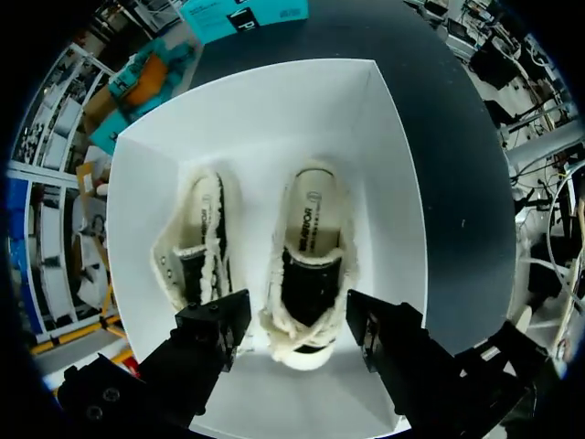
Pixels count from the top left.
Looking at this photo, is pixel <284, 264> farther from the camera than pixel <345, 129>?
No.

Looking from the camera, how much further away is pixel <333, 129> than pixel <326, 97> (m)? Round it. Reply in plain English.
0.07 m.

Length of the straight line joining pixel <345, 129> and pixel <458, 240> (m)? Round it. Reply in plain English.
About 0.25 m, straight-line.

Give me the range from the camera to pixel <254, 198>. In m, please. Round it. Reply in plain English.
Somewhere near 0.26 m.

